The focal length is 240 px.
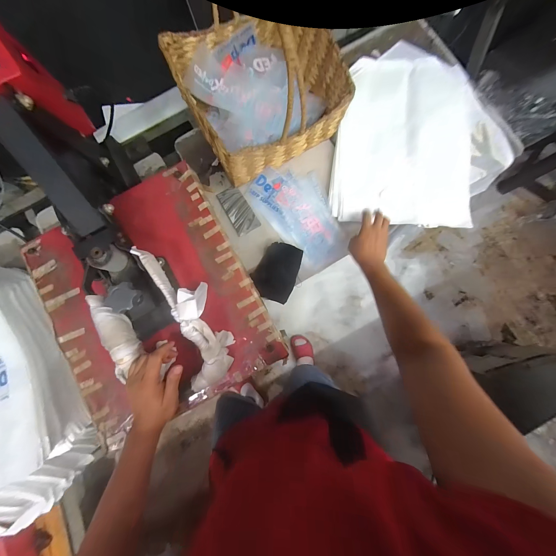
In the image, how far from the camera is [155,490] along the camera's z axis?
46.15 inches

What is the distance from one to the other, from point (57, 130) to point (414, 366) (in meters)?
0.806

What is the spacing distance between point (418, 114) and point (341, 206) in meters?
0.350

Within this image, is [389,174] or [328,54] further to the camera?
[389,174]

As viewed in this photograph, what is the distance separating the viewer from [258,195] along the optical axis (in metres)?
0.691

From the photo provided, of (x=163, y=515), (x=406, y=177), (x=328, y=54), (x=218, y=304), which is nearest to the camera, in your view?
(x=218, y=304)

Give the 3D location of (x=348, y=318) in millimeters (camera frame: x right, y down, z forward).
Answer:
(413, 234, 1407)

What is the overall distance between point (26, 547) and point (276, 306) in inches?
50.33

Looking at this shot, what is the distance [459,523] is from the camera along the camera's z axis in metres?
0.167

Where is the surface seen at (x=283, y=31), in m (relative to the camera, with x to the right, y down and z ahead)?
(0.009, -0.385, 0.376)

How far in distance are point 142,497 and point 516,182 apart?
213.8 centimetres

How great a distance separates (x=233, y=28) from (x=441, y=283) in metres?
1.478

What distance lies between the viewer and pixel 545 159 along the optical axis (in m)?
1.294

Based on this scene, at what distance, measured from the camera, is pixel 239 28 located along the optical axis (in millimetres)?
595

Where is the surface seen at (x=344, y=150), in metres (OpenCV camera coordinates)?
(0.188, -0.359, 0.676)

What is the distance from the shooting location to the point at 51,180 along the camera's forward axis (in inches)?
16.06

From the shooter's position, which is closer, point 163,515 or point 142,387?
point 142,387

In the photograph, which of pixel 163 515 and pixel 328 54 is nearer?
pixel 328 54

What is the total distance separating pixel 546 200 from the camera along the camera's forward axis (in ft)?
4.246

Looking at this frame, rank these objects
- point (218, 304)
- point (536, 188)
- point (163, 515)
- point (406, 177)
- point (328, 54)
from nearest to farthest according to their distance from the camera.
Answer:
point (218, 304), point (328, 54), point (406, 177), point (163, 515), point (536, 188)

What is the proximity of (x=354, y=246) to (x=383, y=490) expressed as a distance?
46.4 centimetres

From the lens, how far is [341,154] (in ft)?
2.218

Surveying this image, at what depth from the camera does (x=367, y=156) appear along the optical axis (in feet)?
2.233
